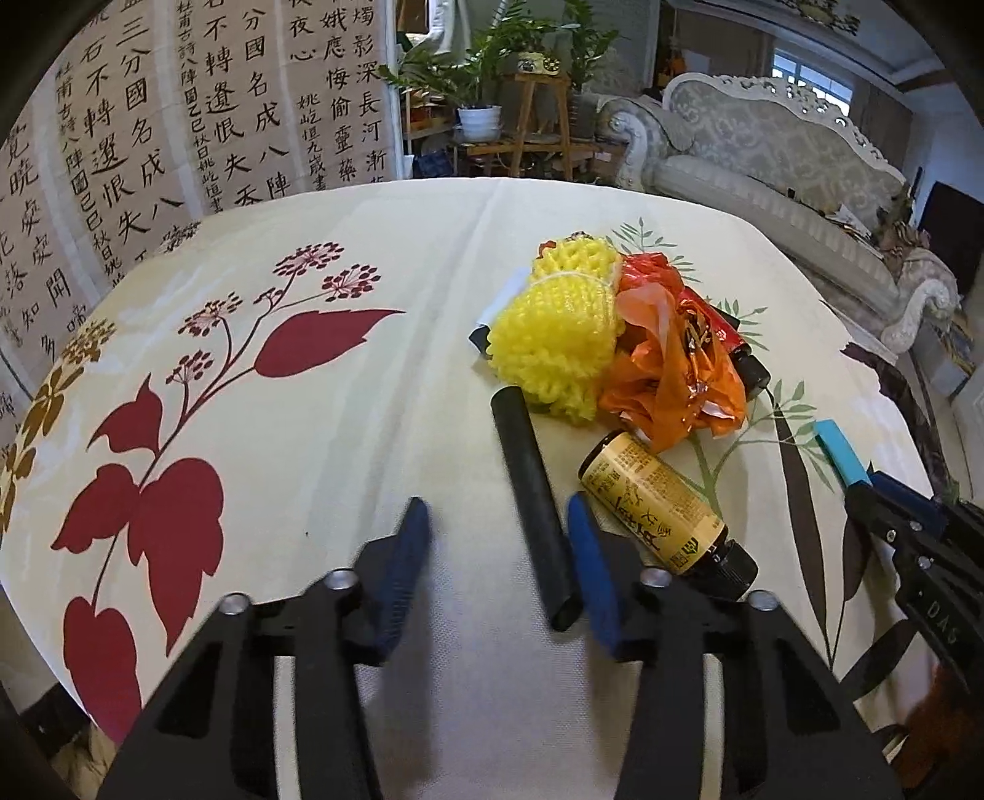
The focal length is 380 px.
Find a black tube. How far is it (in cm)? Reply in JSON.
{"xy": [548, 545], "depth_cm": 11.3}
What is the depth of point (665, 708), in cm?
4.2
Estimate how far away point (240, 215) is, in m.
0.34
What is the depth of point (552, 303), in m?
0.13
